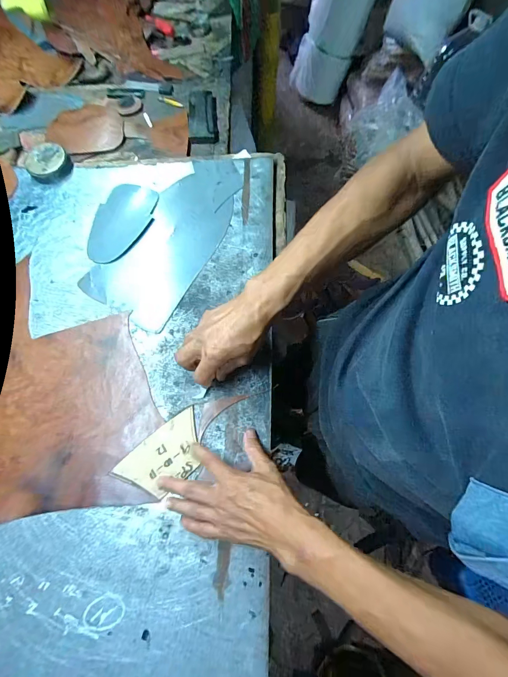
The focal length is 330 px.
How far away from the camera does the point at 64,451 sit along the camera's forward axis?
1.429 ft

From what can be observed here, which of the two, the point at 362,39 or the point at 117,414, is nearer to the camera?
the point at 117,414

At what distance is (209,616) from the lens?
366 millimetres

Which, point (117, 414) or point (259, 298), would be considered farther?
point (117, 414)

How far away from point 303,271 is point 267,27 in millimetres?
1357

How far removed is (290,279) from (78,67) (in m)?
0.84

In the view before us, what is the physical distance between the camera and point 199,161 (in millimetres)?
600

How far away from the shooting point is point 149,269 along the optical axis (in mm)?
537

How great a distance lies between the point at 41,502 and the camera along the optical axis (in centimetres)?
41.5

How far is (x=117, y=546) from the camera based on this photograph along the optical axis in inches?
15.59

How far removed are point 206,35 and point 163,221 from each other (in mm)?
637

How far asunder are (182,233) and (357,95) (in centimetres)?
173.8

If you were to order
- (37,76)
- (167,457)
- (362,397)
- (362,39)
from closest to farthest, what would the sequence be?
(362,397)
(167,457)
(37,76)
(362,39)

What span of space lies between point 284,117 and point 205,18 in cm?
90.2

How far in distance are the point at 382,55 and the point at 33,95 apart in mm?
1615

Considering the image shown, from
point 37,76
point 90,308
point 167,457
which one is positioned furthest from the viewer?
point 37,76

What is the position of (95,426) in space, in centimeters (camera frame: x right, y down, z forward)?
(-21.7, 12.0, 44.6)

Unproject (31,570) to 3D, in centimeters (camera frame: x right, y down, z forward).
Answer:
(-26.6, 27.8, 38.9)

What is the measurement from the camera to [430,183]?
0.33 meters

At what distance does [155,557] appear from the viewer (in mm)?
390

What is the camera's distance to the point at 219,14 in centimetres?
85.2

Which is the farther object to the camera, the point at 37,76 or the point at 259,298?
the point at 37,76

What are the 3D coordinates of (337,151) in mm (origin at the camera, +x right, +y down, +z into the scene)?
(475, -1064, 1853)
